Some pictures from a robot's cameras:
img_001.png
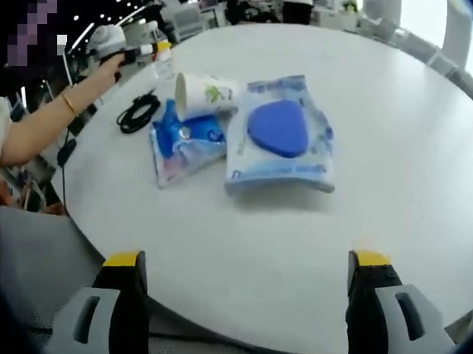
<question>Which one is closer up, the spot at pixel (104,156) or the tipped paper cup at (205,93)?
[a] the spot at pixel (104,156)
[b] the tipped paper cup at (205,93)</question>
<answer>[b]</answer>
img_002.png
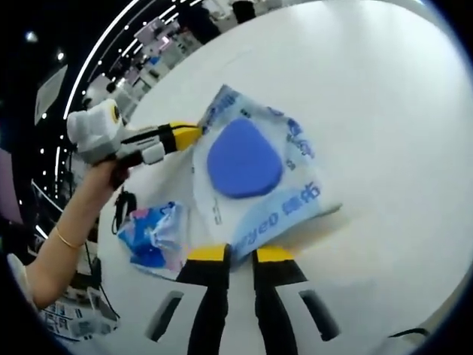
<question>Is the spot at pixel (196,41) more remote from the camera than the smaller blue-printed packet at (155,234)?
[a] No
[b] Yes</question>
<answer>[b]</answer>
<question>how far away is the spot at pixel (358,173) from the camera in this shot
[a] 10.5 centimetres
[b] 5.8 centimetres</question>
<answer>[a]</answer>
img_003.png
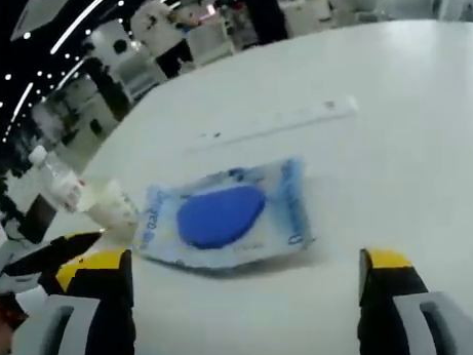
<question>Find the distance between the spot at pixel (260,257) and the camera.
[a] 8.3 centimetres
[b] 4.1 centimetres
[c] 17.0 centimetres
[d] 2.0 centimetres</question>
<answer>[c]</answer>
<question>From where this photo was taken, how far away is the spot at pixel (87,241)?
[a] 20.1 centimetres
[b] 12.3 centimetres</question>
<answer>[a]</answer>
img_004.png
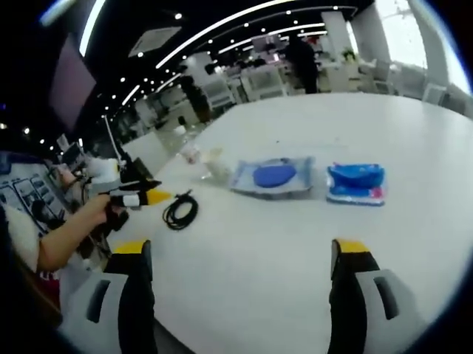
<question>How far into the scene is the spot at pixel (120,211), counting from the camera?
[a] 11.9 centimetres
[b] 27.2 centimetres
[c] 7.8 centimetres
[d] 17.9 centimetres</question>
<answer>[b]</answer>
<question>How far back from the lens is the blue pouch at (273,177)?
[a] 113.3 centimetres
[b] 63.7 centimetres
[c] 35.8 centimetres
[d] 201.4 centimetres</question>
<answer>[c]</answer>
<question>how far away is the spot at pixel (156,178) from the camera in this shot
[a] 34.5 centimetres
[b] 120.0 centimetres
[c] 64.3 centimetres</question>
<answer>[c]</answer>
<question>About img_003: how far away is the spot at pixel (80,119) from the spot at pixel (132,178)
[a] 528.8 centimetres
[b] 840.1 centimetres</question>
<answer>[a]</answer>
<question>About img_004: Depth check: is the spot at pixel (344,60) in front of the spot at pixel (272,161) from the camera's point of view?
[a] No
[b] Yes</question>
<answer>[a]</answer>
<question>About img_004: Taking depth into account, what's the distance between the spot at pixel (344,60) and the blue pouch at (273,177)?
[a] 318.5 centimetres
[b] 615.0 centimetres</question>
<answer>[a]</answer>
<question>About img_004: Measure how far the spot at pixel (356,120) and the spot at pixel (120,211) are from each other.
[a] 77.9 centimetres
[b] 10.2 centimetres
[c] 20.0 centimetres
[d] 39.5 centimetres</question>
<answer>[a]</answer>
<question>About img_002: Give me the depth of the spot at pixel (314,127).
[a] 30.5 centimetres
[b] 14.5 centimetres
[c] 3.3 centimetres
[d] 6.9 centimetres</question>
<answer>[b]</answer>
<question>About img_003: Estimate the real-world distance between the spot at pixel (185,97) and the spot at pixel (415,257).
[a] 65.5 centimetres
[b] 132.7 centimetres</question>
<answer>[a]</answer>
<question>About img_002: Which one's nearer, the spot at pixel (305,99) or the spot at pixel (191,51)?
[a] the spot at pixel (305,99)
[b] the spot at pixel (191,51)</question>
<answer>[a]</answer>
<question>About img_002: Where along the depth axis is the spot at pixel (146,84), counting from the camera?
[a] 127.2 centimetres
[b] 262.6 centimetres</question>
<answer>[b]</answer>
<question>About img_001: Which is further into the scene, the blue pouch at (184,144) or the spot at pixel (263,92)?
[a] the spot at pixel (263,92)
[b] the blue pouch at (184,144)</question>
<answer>[a]</answer>
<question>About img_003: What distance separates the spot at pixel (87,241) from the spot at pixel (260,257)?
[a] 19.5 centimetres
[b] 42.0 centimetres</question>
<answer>[a]</answer>
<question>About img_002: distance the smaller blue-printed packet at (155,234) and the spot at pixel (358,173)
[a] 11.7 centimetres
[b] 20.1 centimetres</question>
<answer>[b]</answer>
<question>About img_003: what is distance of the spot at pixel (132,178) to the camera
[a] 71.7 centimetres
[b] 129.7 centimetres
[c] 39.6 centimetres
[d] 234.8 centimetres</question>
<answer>[c]</answer>
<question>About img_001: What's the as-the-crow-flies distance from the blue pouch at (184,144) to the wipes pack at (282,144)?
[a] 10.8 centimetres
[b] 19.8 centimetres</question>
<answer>[a]</answer>
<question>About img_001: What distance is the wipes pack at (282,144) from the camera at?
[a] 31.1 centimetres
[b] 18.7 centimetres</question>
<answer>[b]</answer>
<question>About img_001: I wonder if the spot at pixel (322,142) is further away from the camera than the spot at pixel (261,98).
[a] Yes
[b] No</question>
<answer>[b]</answer>
